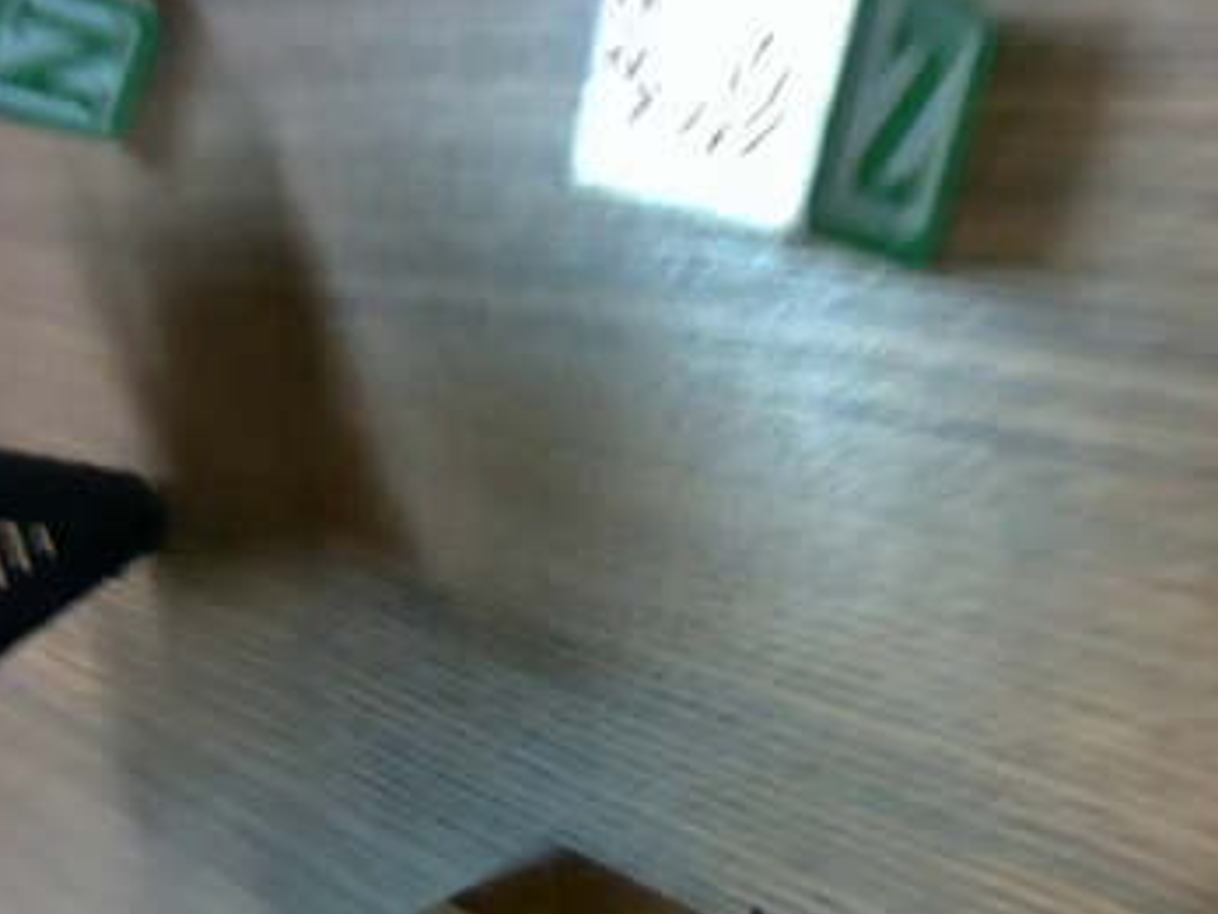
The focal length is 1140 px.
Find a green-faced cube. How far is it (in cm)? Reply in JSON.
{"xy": [792, 50], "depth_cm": 10.7}
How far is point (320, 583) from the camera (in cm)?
20.2
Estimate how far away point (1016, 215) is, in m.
0.128
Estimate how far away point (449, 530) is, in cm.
18.3
